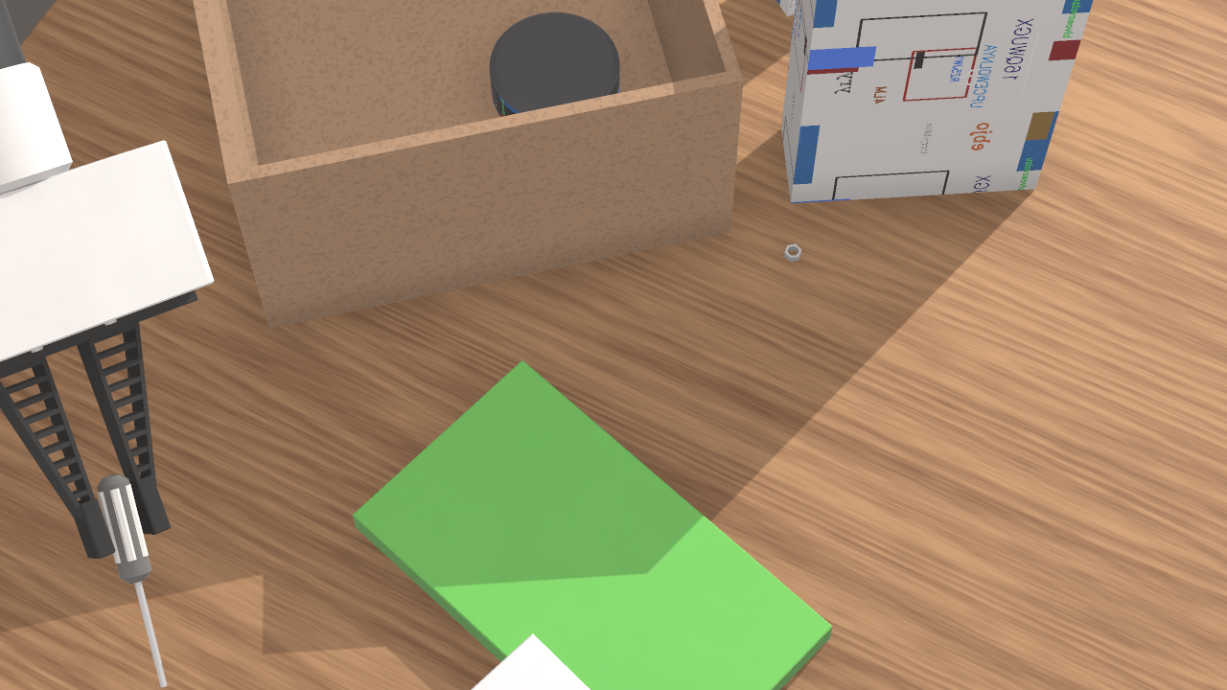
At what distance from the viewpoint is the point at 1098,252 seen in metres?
1.43

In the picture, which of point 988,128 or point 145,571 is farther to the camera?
point 988,128

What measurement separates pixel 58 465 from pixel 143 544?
50 mm

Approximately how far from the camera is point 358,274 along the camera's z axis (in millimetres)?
1379

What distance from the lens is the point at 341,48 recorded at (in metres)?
1.51

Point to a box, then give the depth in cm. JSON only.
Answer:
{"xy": [583, 553], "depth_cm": 131.5}

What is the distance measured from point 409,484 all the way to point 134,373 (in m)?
0.39

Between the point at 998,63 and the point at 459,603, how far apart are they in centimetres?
44.9

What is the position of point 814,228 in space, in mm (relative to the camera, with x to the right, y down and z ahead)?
(129, -75, 1443)

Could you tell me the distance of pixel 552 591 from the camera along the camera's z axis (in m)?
1.30

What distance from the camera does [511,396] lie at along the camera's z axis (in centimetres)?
136.4

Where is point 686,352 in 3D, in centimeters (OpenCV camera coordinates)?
(4.6, 0.4, 140.1)

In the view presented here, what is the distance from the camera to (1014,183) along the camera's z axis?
1.45 metres

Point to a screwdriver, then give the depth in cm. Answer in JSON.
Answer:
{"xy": [128, 547], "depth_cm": 94.6}

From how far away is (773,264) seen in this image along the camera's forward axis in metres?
1.43

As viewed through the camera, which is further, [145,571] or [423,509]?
[423,509]

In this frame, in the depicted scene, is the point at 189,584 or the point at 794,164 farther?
the point at 794,164

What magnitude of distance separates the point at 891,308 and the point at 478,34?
1.113 feet

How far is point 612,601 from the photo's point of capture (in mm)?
1301
